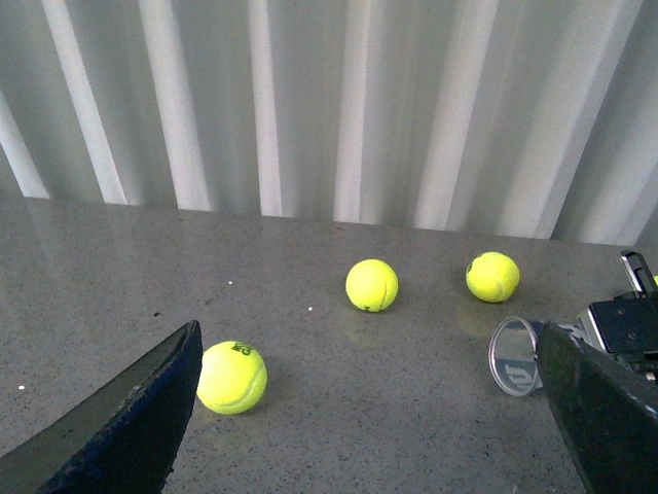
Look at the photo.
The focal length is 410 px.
Estimate how far from the lens the spot at <94, 472> is.
(A) 62 mm (B) 123 mm (C) 87 mm
A

So how far away from us is the spot at <302, 305> in this picture?
(A) 262 mm (B) 376 mm (C) 773 mm (D) 539 mm
D

Not the pixel distance, the real one: how far is the spot at <51, 38> from the spot at <302, 305>?
(A) 292 mm (B) 556 mm (C) 1061 mm (D) 153 mm
B

Say how far the spot at <72, 428> is from the spot at <284, 20>.
(A) 3893 mm (B) 619 mm (C) 1142 mm (D) 2108 mm
B

